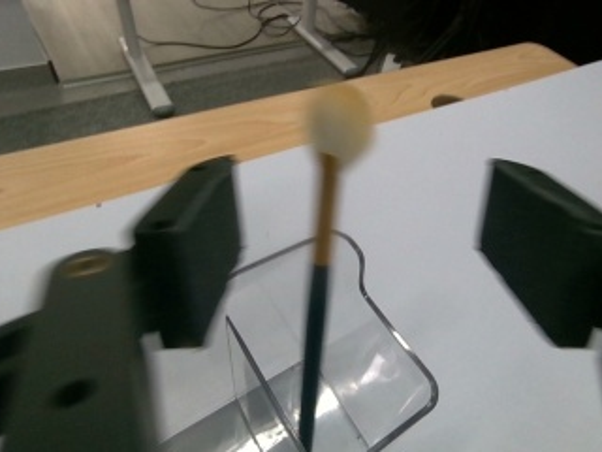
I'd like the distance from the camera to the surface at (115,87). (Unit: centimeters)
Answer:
142.6 centimeters, roughly.
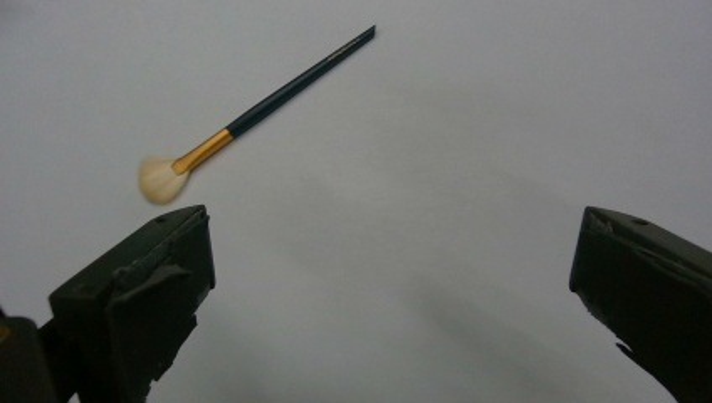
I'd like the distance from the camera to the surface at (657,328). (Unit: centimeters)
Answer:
6.6 centimeters, roughly.
